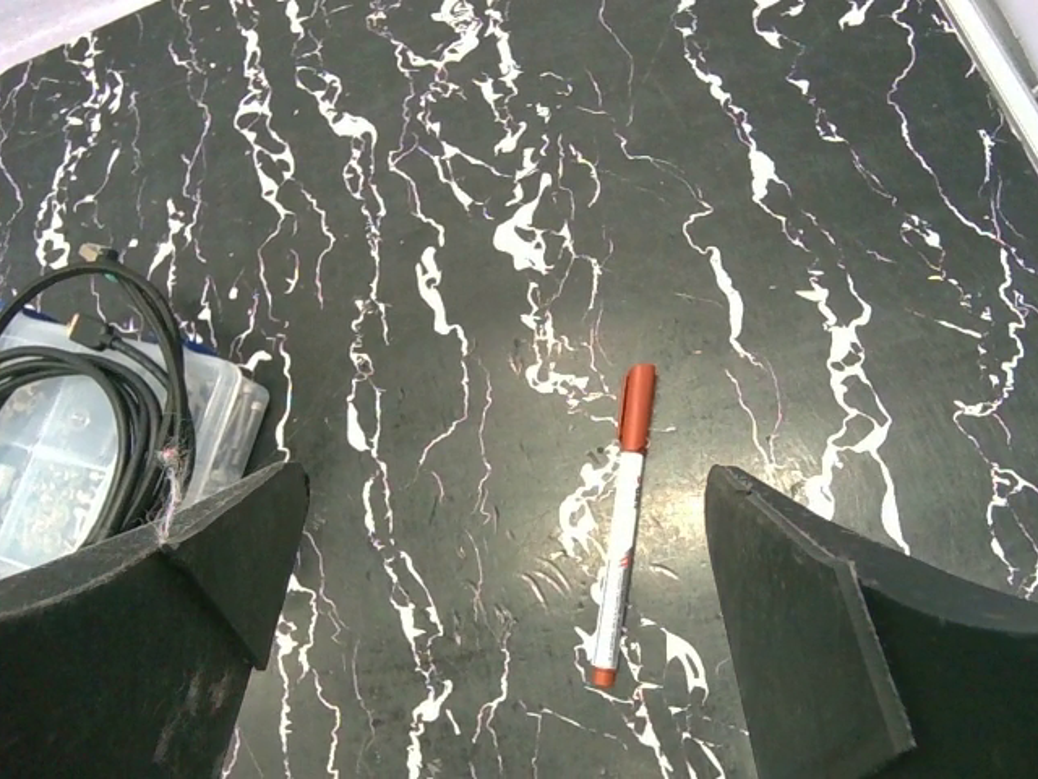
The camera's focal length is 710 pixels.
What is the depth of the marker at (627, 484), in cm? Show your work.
Physical span ≈ 14.1 cm
Opposite edges: (602, 687), (642, 364)
Span in the image = √((642 - 602)² + (687 - 364)²) = 325 px
Depth = focal length · physical span / span in the image = 710 · 14.1 / 325 = 30.8 cm
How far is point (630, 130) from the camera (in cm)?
37.3
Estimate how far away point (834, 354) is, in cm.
31.5
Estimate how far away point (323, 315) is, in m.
0.388
